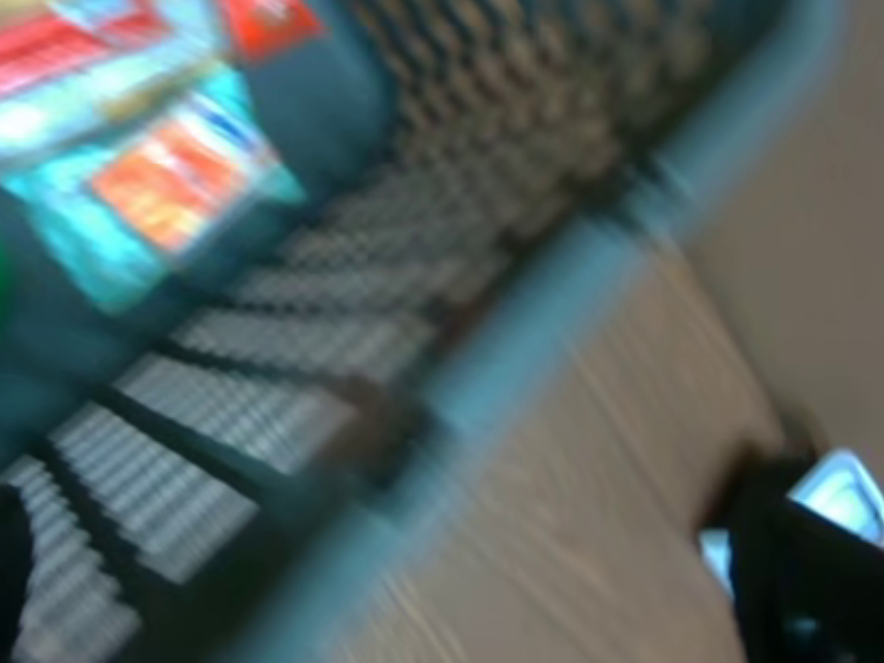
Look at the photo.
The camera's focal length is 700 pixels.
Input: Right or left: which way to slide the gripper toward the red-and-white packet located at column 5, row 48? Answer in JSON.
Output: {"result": "left"}
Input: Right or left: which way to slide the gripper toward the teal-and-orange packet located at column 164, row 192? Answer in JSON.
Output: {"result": "left"}
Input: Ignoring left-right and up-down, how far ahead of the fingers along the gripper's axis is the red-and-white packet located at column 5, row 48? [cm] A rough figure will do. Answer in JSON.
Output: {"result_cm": 26}
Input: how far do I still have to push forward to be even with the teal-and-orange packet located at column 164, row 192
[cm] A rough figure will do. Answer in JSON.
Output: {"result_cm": 28}
